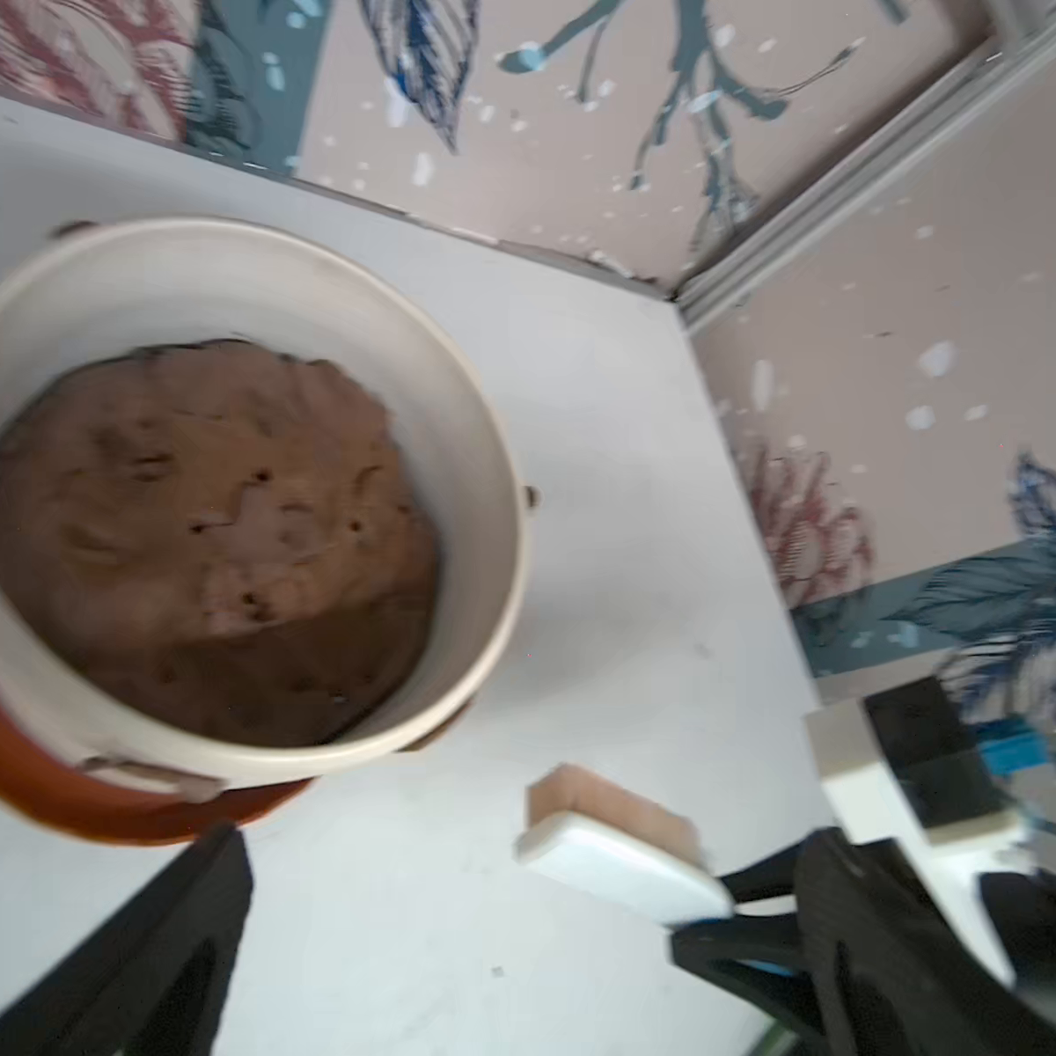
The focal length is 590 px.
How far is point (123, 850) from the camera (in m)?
0.28
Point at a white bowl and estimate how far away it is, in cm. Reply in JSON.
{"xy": [178, 280], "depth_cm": 24.2}
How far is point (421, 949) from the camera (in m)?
0.34
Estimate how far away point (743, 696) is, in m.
0.62
